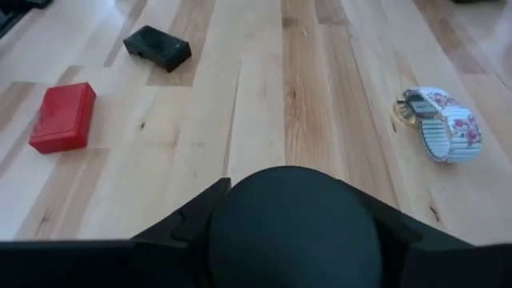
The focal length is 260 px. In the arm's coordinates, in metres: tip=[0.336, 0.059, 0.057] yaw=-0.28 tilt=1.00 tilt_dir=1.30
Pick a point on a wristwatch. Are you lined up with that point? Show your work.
Wristwatch: pixel (429, 111)
Spot straight below the gripper: (274, 242)
Offset right in the picture ≈ 0.124 m
Offset up in the picture ≈ 0.094 m
Picture right, in the arm's axes = (cos(yaw), sin(yaw)) = (cos(-0.28), sin(-0.28)) = (0.961, -0.276)
Picture up, in the arm's axes = (-sin(yaw), cos(yaw)) = (0.276, 0.961)
Move = offset right × picture right + offset up × picture up = 0.124 × (0.961, -0.276) + 0.094 × (0.276, 0.961) = (0.145, 0.056) m
New position = tip + move = (0.336, 0.059) + (0.145, 0.056) = (0.481, 0.115) m
Distance to move = √(0.145² + 0.056²) = 0.155 m
Lined up (within 0.02 m)? 0.155 ≥ 0.02, so no
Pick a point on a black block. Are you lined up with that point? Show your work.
Black block: pixel (150, 43)
Spot straight below the gripper: (274, 242)
Offset right in the picture ≈ -0.121 m
Offset up in the picture ≈ 0.190 m
Picture right, in the arm's axes = (cos(yaw), sin(yaw)) = (cos(-0.28), sin(-0.28)) = (0.961, -0.276)
Picture up, in the arm's axes = (-sin(yaw), cos(yaw)) = (0.276, 0.961)
Move = offset right × picture right + offset up × picture up = -0.121 × (0.961, -0.276) + 0.190 × (0.276, 0.961) = (-0.064, 0.216) m
New position = tip + move = (0.336, 0.059) + (-0.064, 0.216) = (0.272, 0.275) m
Distance to move = √((-0.064)² + 0.216²) = 0.225 m
Lined up (within 0.02 m)? 0.225 ≥ 0.02, so no
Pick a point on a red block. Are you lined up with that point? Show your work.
Red block: pixel (62, 124)
Spot straight below the gripper: (274, 242)
Offset right in the picture ≈ -0.163 m
Offset up in the picture ≈ 0.083 m
Picture right, in the arm's axes = (cos(yaw), sin(yaw)) = (cos(-0.28), sin(-0.28)) = (0.961, -0.276)
Picture up, in the arm's axes = (-sin(yaw), cos(yaw)) = (0.276, 0.961)
Move = offset right × picture right + offset up × picture up = -0.163 × (0.961, -0.276) + 0.083 × (0.276, 0.961) = (-0.134, 0.125) m
New position = tip + move = (0.336, 0.059) + (-0.134, 0.125) = (0.202, 0.184) m
Distance to move = √((-0.134)² + 0.125²) = 0.183 m
Lined up (within 0.02 m)? 0.183 ≥ 0.02, so no
